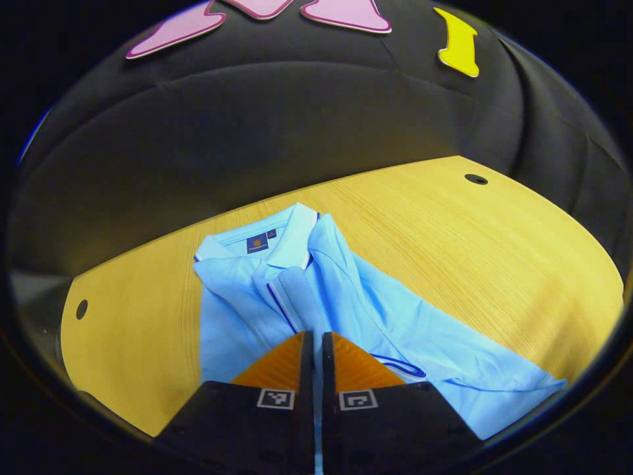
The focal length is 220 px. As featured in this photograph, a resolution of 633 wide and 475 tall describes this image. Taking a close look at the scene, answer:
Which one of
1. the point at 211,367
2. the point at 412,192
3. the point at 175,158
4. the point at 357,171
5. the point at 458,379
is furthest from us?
the point at 357,171

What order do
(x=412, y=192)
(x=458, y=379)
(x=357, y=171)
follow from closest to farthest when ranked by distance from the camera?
1. (x=458, y=379)
2. (x=412, y=192)
3. (x=357, y=171)

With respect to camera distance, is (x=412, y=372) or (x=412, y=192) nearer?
(x=412, y=372)

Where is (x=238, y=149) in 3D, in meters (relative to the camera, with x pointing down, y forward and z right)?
(-0.127, 0.234, -0.099)

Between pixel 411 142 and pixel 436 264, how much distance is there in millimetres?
282

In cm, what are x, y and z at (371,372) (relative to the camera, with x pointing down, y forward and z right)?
(7.6, 8.2, 2.7)

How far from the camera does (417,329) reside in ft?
0.437

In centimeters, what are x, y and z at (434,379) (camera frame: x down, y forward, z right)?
(11.0, 9.6, 8.2)

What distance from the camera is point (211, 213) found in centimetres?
29.6

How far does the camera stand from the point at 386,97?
23.9 cm

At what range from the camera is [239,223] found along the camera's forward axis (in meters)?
0.286

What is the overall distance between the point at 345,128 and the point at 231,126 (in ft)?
0.514

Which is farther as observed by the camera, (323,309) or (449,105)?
(449,105)

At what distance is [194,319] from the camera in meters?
0.166

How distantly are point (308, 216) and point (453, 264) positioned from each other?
6.94 inches

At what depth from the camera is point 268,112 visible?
21.1cm

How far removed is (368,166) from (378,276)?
245 mm

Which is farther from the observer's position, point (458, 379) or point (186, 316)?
point (186, 316)

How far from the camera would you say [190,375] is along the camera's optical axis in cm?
11.6

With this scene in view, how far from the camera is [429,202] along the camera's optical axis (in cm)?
26.9

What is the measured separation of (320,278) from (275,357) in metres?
0.097

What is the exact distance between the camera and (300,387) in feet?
0.229

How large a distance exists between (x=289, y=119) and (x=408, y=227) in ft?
0.698
